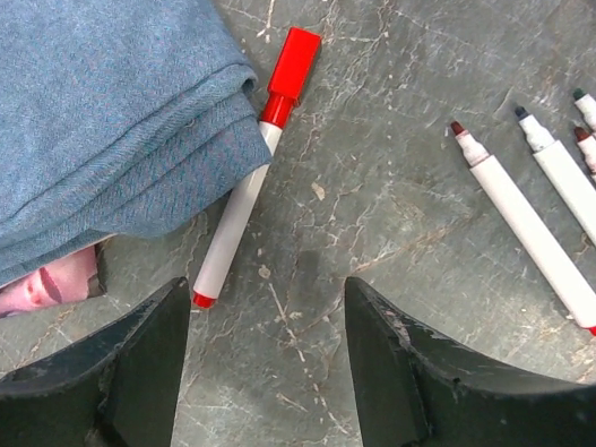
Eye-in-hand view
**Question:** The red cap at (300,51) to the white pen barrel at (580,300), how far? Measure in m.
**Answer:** Approx. 0.127 metres.

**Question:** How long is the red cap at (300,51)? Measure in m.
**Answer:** Approx. 0.033 metres.

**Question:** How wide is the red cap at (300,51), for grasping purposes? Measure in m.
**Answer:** Approx. 0.011 metres.

